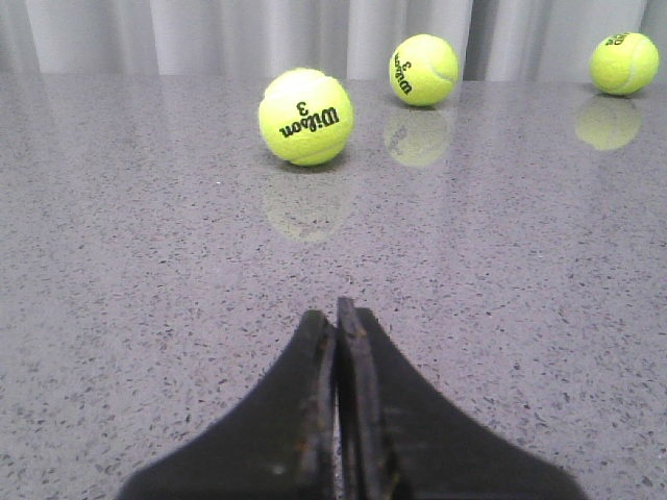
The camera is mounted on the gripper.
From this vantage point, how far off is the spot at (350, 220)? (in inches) 12.1 in
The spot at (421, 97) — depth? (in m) 0.501 m
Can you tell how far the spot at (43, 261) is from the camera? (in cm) 26.2 cm
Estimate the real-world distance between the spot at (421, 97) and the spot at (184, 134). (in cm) 22.7 cm
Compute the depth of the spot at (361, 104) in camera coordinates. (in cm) 53.2 cm
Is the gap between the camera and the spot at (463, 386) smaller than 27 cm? Yes
